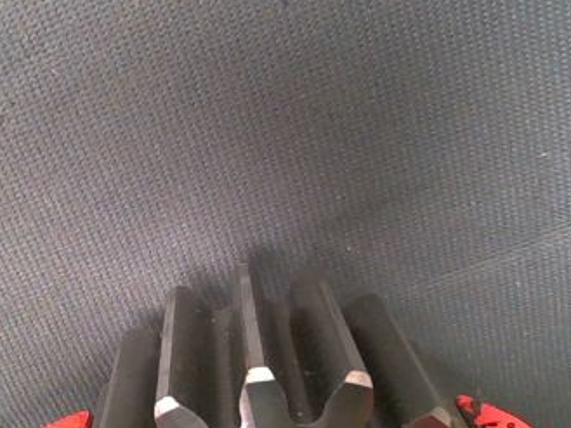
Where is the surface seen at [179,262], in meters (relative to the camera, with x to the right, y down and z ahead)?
(-0.017, 0.008, 0.103)

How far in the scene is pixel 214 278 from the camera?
105 mm

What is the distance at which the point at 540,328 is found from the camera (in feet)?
0.388

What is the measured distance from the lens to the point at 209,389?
2.96 inches

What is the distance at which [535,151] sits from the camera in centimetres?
10.6

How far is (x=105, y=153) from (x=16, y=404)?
0.047 meters

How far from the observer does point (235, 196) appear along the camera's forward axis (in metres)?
0.100

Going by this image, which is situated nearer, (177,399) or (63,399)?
(177,399)

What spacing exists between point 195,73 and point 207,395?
0.146 ft

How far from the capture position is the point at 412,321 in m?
0.113

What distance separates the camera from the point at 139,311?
0.345 feet

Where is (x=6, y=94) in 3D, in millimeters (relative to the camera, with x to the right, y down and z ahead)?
(-39, -17, 90)

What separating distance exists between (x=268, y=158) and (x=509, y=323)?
0.171ft

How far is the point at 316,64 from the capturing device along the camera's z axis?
0.309ft

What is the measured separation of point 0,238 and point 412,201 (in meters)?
0.063

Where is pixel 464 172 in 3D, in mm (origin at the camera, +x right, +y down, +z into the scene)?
(27, -6, 105)

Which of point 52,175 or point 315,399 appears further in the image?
point 52,175

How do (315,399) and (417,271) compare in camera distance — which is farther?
(417,271)

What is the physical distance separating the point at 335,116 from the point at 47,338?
57mm

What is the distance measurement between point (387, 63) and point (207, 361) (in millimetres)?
48

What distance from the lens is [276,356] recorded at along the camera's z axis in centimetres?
7.6
